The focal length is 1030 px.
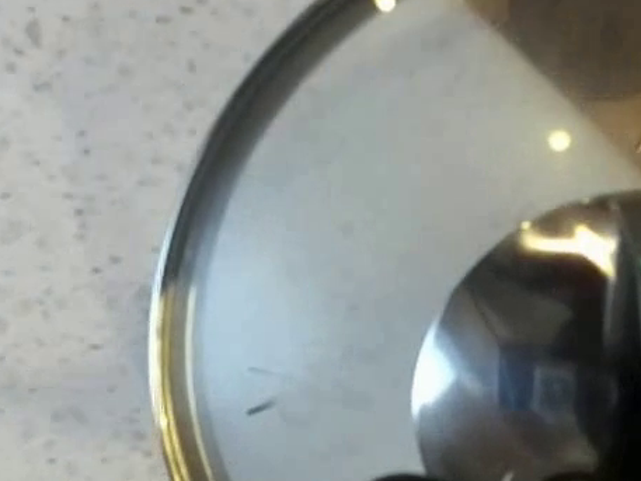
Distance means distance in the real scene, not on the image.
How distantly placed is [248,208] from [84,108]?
0.174 feet

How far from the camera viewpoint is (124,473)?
257 mm

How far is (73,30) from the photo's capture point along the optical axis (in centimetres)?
22.5

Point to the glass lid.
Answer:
[549,290]

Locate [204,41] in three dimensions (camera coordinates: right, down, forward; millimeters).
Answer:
(-23, -41, 224)

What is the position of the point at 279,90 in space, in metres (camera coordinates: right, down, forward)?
(-0.007, -0.026, 0.190)

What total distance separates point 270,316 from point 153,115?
55 mm

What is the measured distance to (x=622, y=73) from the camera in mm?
184

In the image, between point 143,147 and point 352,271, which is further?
point 143,147

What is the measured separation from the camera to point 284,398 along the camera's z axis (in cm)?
20.7

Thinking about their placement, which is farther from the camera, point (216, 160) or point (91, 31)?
point (91, 31)

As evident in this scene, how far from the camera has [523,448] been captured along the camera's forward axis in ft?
0.548

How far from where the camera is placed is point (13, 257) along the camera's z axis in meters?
0.240

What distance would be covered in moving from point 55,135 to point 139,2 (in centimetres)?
3.4

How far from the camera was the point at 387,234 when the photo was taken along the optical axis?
7.70 inches

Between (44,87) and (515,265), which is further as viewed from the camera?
(44,87)

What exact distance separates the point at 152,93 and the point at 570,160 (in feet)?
0.299

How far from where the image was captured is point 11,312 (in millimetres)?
245
